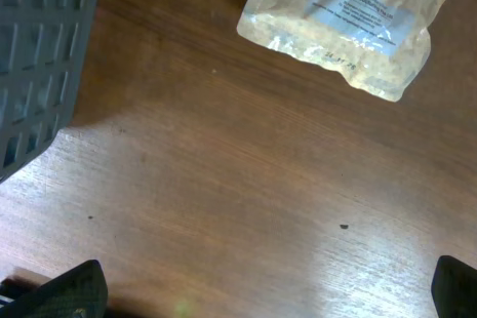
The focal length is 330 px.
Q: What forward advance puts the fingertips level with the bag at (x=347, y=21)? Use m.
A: 0.18 m
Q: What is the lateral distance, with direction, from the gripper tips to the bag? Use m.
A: Right: 0.05 m
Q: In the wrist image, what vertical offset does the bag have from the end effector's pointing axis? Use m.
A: Up: 0.06 m
